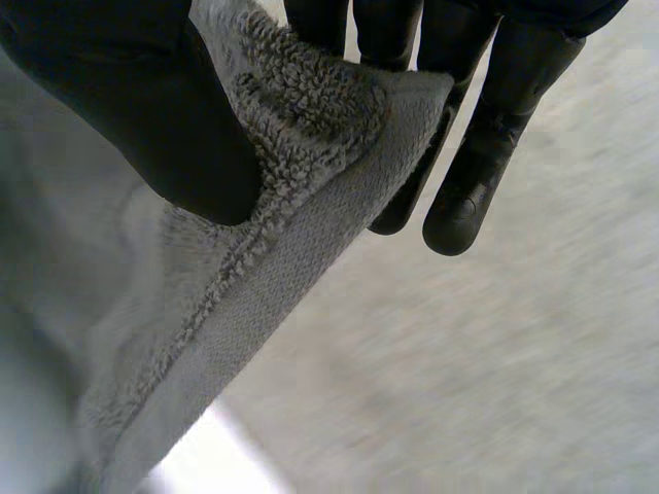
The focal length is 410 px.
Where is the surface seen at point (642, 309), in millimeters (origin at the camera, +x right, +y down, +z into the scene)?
(393, 82, 499)

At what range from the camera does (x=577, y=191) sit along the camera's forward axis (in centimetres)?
53.2

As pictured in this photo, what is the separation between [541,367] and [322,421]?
11.15 inches

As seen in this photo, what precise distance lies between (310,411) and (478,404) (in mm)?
212

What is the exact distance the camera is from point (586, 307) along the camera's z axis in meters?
0.51

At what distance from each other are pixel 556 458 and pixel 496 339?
0.502ft

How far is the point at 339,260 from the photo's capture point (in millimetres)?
555

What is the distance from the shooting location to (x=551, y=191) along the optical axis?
53.6cm

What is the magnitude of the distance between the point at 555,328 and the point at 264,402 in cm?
38.6

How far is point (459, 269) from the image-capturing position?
0.53 meters

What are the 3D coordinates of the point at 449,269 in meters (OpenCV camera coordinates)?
(0.163, 0.034, 0.536)

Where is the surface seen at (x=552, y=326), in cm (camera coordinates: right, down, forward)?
(28.6, 10.5, 50.8)

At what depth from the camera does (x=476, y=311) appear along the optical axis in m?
0.52

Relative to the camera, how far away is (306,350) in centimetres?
54.0

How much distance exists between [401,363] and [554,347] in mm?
192

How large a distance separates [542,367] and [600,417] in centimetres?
8.5

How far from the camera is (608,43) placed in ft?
1.84

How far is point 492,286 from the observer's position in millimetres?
525
